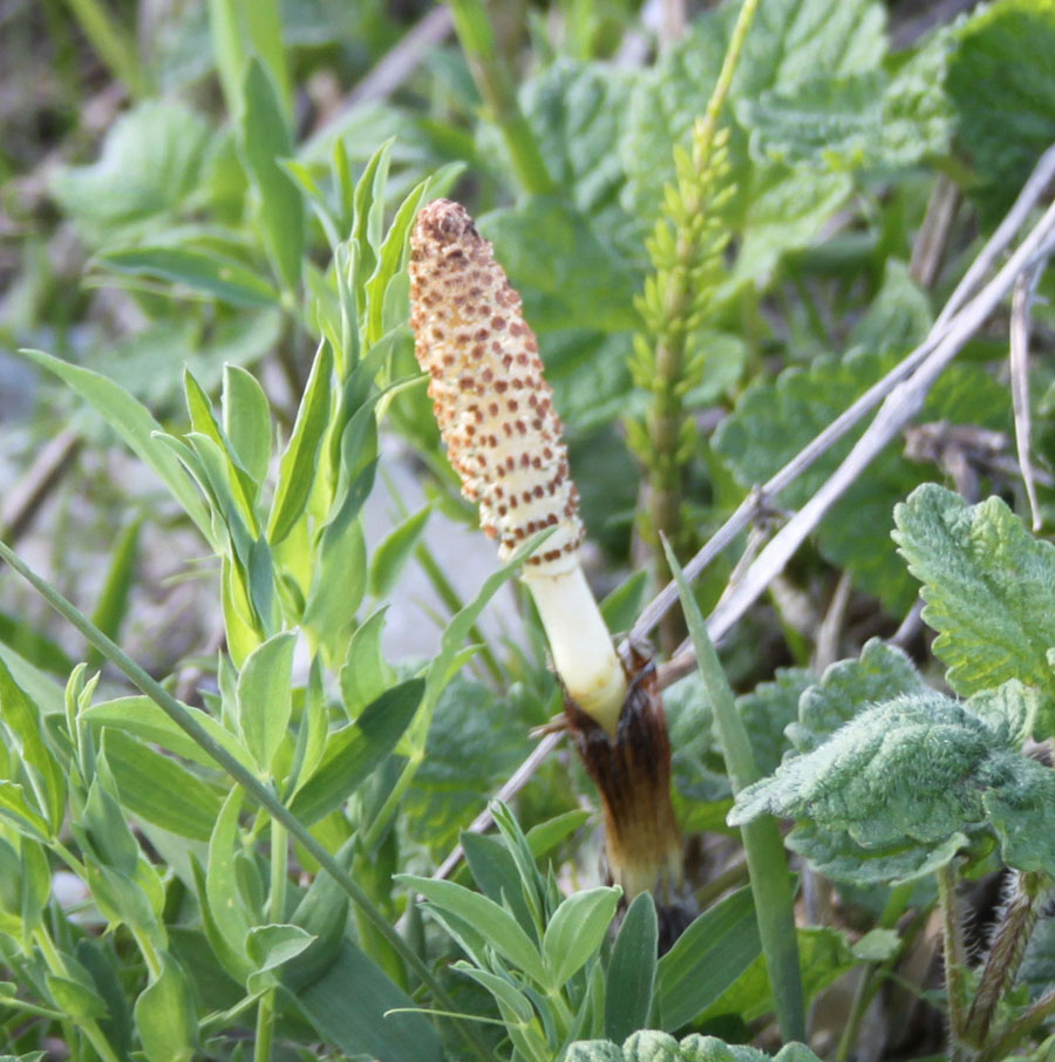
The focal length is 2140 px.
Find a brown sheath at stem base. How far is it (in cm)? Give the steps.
Location: (637, 797)
Endpoints: (632, 649), (665, 950)
Span in the image = √((665 − 632)² + (950 − 649)²) = 303 px
True span ≈ 4.0 cm
Distance = focal length × true span ÷ span in the image = 2140 × 4.0 ÷ 303 = 28.3 cm
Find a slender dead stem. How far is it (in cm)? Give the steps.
Location: (1022, 379)
Endpoints: (1022, 273), (1034, 529)
Span in the image = √((1034 − 1022)² + (529 − 273)²) = 256 px
True span ≈ 4.2 cm
Distance = focal length × true span ÷ span in the image = 2140 × 4.2 ÷ 256 = 35.1 cm
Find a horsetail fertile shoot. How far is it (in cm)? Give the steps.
Location: (526, 504)
Endpoints: (427, 205), (667, 903)
Span in the image = √((667 − 427)² + (903 − 205)²) = 738 px
True span ≈ 9.5 cm
Distance = focal length × true span ÷ span in the image = 2140 × 9.5 ÷ 738 = 27.5 cm
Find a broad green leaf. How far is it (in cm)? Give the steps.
Location: (905, 769)
Endpoints: (729, 818), (1029, 729)
Span in the image = √((1029 − 729)² + (818 − 729)²) = 313 px
True span ≈ 3.8 cm
Distance = focal length × true span ÷ span in the image = 2140 × 3.8 ÷ 313 = 26.0 cm
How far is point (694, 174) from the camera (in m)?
0.35
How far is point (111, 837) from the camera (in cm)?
25.9
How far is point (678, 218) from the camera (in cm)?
35.4
